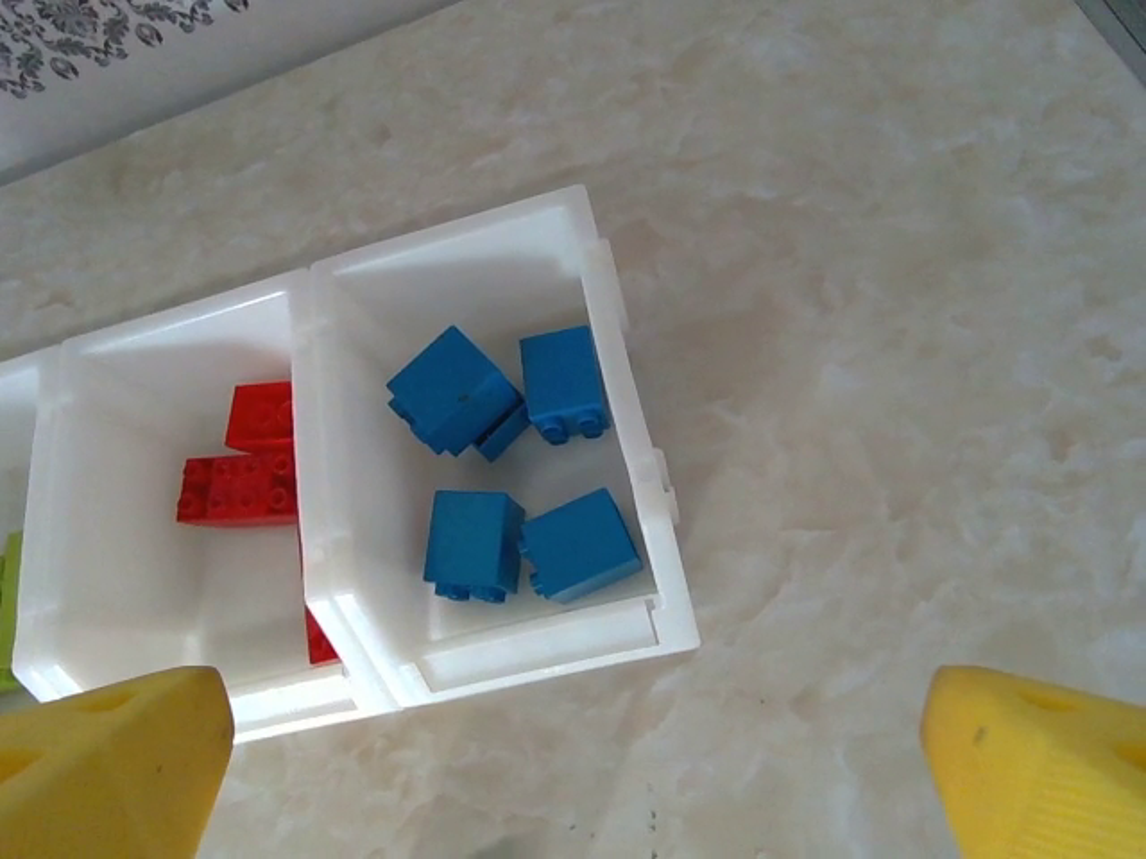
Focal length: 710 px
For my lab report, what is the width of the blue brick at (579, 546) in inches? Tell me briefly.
The width of the blue brick at (579, 546) is 1.5 inches.
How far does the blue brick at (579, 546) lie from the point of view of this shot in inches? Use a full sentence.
The distance between the lens and the blue brick at (579, 546) is 11.0 inches.
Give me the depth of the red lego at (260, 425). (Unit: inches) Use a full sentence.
Relative to the camera, the red lego at (260, 425) sits at a depth of 13.3 inches.
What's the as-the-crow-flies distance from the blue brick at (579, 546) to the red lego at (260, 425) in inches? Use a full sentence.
The segment joining the blue brick at (579, 546) and the red lego at (260, 425) has a length of 6.8 inches.
